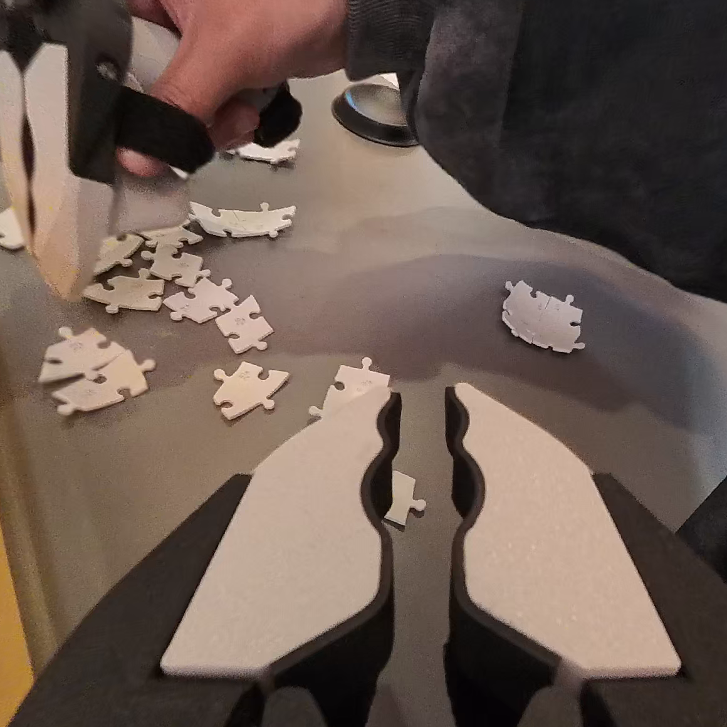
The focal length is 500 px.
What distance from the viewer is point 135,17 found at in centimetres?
23.6

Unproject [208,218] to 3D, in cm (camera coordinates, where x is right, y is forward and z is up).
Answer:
(-9.3, 35.0, 8.7)

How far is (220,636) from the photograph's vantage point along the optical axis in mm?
65

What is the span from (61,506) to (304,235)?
22.0cm

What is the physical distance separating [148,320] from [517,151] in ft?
0.693

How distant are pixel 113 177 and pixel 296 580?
199mm

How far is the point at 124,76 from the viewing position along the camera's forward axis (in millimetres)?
204

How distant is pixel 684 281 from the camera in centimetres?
27.0

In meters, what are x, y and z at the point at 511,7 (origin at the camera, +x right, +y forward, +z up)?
(0.064, 0.223, 0.144)

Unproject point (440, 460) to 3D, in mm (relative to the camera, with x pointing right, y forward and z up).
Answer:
(42, 257, -52)

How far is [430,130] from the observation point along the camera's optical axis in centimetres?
25.9

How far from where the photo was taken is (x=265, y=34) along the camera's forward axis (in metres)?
0.236

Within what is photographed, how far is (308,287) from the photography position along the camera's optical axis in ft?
1.082

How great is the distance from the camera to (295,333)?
303 millimetres

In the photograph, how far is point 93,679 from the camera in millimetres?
62
